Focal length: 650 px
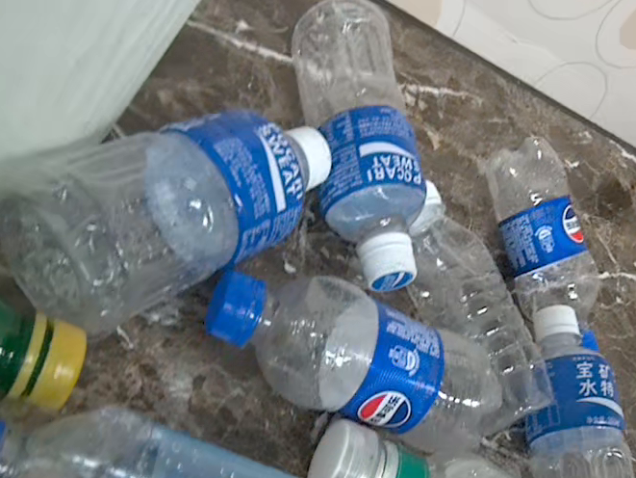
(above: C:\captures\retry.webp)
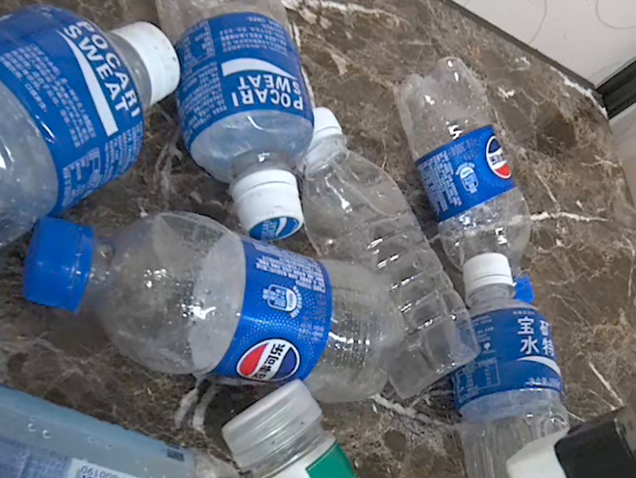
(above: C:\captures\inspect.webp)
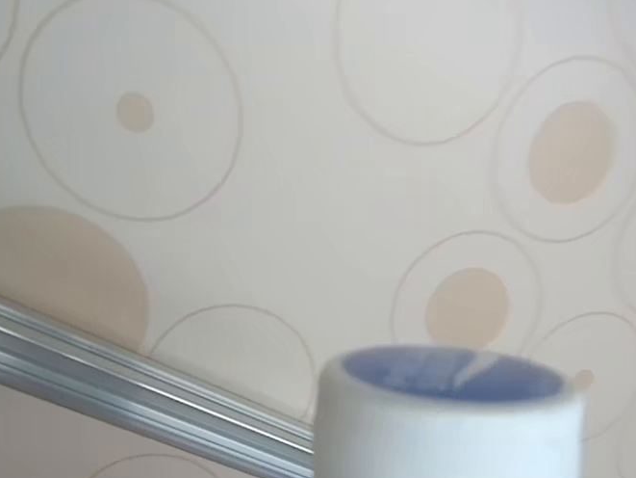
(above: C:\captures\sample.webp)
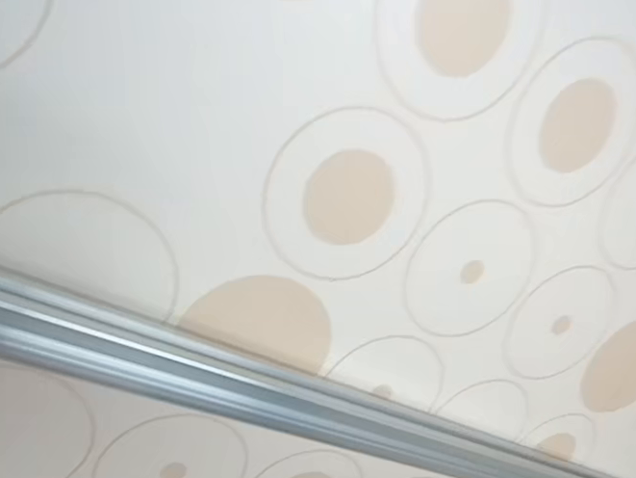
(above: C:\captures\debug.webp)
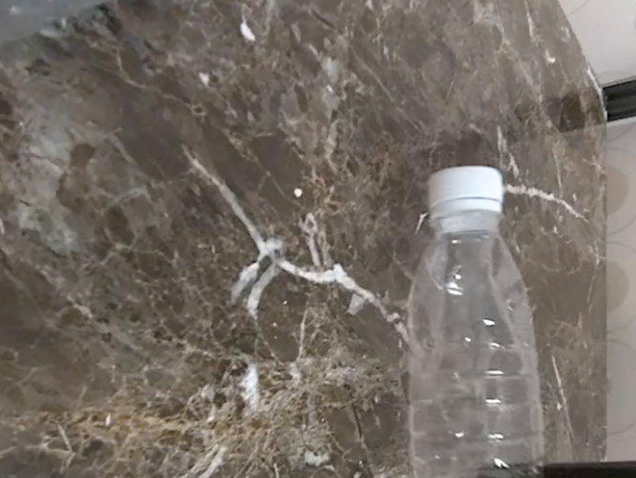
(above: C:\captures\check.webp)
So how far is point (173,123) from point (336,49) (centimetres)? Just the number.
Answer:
10.6
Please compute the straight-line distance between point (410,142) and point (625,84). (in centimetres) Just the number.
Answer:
52.9
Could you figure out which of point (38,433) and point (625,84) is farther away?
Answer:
point (625,84)
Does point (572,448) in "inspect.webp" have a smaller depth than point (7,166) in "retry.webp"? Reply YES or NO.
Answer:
YES
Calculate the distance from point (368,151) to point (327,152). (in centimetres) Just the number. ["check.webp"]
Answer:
3.1
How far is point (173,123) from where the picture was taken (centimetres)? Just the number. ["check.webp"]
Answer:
22.3
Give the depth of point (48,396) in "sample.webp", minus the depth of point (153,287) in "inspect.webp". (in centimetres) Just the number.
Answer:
11.2
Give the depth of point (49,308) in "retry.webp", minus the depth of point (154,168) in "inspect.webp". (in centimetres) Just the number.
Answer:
-7.1
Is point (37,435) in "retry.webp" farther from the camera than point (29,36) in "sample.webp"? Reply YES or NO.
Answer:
NO
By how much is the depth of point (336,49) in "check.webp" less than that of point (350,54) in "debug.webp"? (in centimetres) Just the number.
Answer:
5.4
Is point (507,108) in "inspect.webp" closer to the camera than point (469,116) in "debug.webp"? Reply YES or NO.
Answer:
NO
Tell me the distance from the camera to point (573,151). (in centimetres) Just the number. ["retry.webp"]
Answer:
64.3
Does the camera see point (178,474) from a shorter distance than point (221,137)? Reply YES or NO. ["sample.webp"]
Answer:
NO
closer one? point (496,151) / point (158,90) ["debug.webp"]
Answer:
point (158,90)
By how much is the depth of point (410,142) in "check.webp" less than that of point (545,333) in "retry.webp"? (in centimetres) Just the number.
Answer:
8.1
